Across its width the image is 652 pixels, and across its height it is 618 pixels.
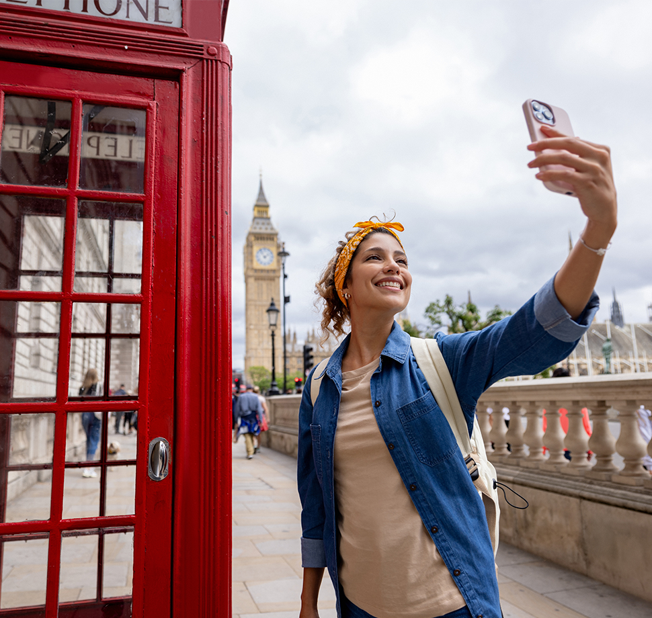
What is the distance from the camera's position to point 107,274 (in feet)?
7.48

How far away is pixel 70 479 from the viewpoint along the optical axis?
2.21 metres

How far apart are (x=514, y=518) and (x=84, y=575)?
4173 mm

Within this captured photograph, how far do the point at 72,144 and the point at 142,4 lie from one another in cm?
72

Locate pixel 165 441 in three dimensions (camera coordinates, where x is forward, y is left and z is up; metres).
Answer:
(1.97, 0.62, -0.51)

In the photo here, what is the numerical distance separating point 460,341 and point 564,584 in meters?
3.50

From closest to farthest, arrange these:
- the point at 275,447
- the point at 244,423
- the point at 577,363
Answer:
the point at 244,423
the point at 275,447
the point at 577,363

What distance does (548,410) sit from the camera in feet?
16.2

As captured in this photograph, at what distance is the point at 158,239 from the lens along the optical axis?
2.09 meters

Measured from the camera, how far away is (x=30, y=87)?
2037mm

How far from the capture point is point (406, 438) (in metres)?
1.53

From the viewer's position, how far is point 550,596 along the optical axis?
3.79 metres

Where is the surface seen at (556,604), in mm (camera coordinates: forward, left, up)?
(3646, -1635, -2097)

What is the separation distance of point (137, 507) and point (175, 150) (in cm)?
144

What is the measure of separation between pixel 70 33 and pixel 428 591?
2.43 m

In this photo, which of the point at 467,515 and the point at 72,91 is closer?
the point at 467,515

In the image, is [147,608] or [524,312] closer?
[524,312]

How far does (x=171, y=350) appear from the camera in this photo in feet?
6.65

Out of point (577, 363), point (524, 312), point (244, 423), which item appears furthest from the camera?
point (577, 363)

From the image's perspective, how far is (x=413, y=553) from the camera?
4.83 ft

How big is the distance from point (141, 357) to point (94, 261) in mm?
538

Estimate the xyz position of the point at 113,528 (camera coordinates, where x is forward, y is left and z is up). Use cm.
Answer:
(196, 81, -84)

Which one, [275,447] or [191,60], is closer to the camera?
[191,60]
